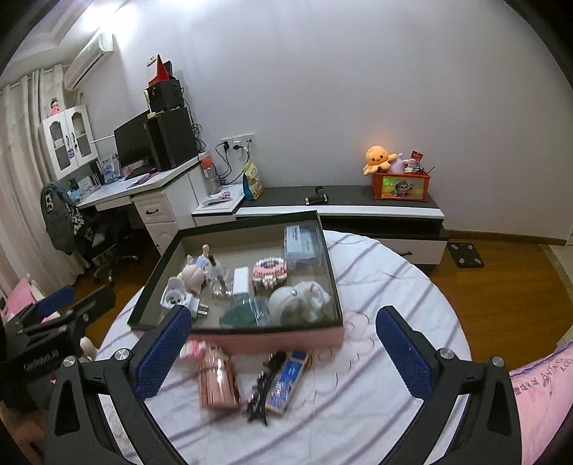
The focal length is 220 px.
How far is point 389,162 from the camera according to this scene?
105.3 cm

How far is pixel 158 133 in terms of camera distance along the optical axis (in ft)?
3.448

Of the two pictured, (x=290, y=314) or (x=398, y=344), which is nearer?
(x=398, y=344)

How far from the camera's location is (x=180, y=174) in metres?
1.212

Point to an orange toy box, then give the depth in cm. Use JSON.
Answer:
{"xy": [401, 184], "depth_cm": 106.2}

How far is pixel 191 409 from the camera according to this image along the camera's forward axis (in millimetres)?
189

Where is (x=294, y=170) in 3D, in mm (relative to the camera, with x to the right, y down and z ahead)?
(79, -491, 1389)

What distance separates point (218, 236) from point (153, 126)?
1.121m

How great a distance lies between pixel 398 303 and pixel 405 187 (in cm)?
103.8

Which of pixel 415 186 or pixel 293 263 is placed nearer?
pixel 293 263

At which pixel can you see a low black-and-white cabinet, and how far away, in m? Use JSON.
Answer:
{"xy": [358, 211], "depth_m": 1.071}

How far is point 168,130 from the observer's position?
1079mm

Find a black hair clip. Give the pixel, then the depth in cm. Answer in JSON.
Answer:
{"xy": [261, 389], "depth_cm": 20.2}

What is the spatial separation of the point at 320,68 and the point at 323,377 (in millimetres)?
1391

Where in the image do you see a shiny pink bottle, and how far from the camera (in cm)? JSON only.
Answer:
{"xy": [218, 383], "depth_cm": 18.6}

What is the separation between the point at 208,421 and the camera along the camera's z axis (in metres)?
0.177

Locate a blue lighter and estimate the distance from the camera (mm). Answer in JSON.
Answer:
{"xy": [288, 379], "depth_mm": 206}

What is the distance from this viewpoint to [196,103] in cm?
121.1

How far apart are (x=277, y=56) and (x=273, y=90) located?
0.234 m

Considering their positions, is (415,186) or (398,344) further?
(415,186)

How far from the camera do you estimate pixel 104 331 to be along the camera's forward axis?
1.119 m

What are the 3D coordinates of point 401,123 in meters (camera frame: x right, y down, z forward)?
(0.713, -0.726, 1.032)
